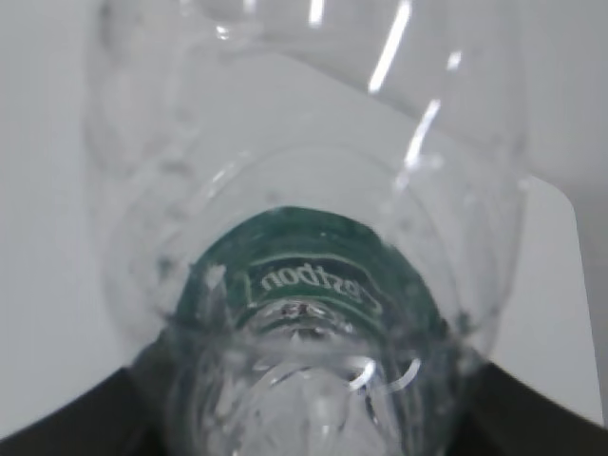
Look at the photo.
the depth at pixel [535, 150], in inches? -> 19
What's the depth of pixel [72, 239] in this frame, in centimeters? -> 30
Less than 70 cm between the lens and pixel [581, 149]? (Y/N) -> Y
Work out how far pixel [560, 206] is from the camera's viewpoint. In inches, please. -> 19
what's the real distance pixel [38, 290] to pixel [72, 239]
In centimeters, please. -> 4
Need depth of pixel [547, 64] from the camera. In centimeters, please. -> 42
